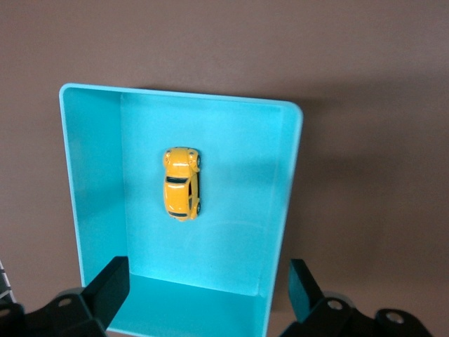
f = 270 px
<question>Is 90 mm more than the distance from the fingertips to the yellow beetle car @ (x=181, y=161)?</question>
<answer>No.</answer>
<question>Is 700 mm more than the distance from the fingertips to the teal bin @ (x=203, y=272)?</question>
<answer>Yes.</answer>
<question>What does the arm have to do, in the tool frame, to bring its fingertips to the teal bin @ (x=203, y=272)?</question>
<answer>Left: 27 mm, down: 125 mm, forward: 267 mm.</answer>
